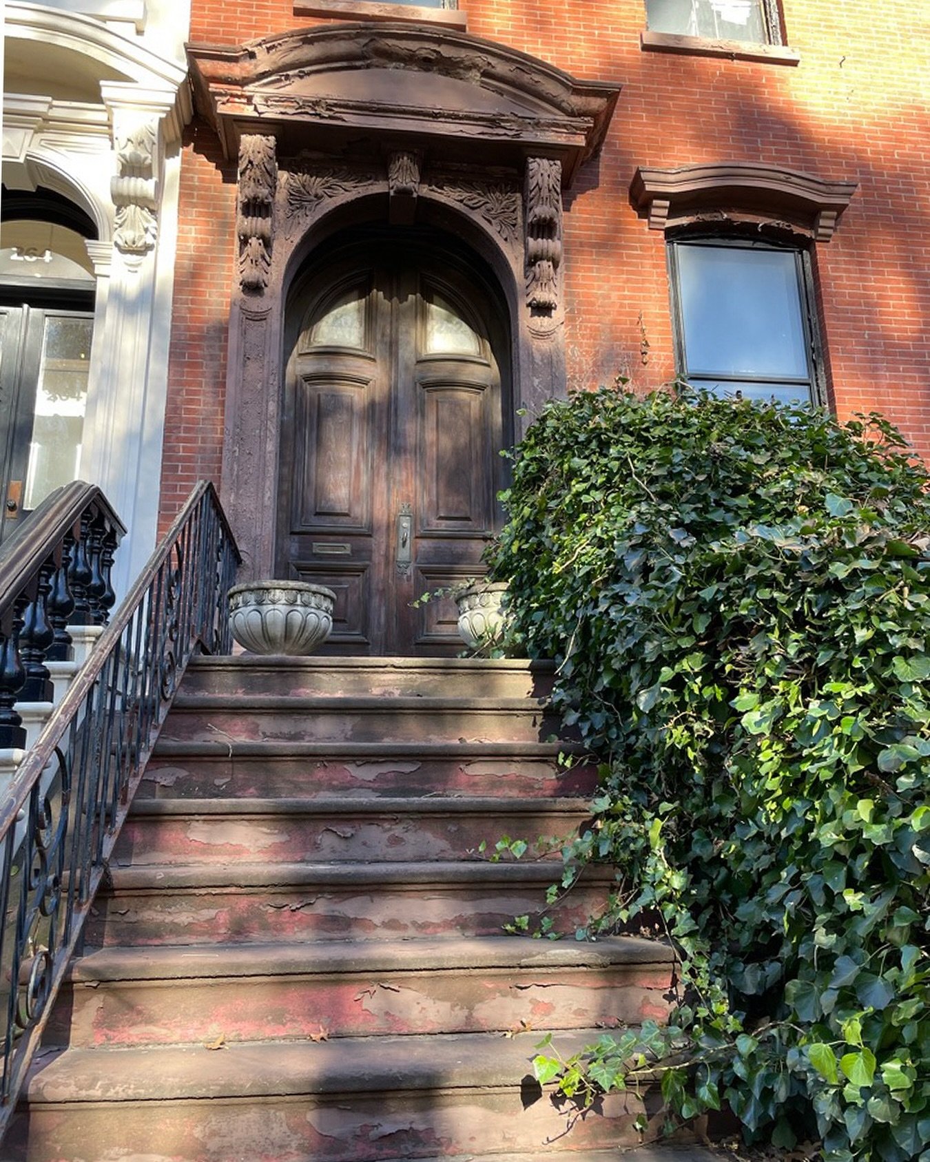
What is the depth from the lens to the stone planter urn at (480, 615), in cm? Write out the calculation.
Opposite edges: (478, 580), (478, 650)
True size across the line of sight ≈ 37.1 cm
Size in the image = 650 - 580 = 70 px
Focal length ≈ 970 px
Distance = focal length * true size / size in the image = 970 * 37.1 / 70 = 514.1 cm
